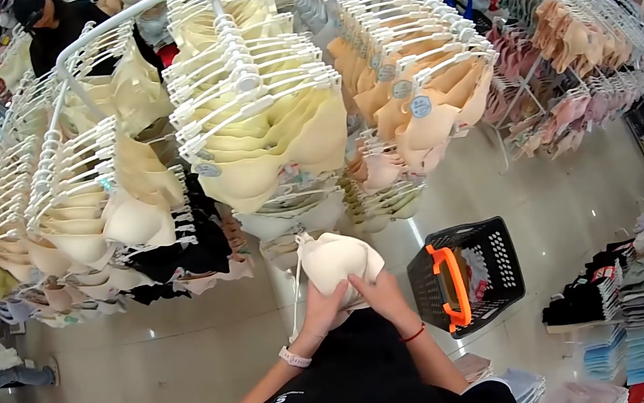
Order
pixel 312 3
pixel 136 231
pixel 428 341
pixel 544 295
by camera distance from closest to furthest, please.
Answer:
pixel 428 341 < pixel 136 231 < pixel 312 3 < pixel 544 295

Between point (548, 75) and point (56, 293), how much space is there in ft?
8.616

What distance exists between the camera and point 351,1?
0.510 meters

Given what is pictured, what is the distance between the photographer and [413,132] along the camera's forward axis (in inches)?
19.80

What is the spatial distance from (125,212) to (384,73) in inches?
22.22

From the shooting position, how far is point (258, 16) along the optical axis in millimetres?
632

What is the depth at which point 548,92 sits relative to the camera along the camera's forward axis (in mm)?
1293

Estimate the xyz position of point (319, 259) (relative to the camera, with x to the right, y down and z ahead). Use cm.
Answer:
(-0.4, 9.9, 48.7)

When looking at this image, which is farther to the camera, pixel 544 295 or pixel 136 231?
pixel 544 295

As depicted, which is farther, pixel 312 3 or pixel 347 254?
pixel 312 3

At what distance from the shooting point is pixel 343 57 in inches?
25.01

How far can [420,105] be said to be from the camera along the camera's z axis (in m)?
0.453

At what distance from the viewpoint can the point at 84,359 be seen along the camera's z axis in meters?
1.143

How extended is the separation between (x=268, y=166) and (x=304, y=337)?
306 millimetres

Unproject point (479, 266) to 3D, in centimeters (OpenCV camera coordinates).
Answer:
(80.0, 32.1, 126.5)

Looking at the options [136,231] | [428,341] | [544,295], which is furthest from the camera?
[544,295]

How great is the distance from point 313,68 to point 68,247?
0.651m

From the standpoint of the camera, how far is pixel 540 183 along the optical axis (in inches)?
71.16

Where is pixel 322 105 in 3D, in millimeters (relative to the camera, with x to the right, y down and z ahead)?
(2, -159, 459)

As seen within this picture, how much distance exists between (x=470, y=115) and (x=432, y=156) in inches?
12.25

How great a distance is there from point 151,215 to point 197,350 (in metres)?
1.231

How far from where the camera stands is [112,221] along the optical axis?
0.436m
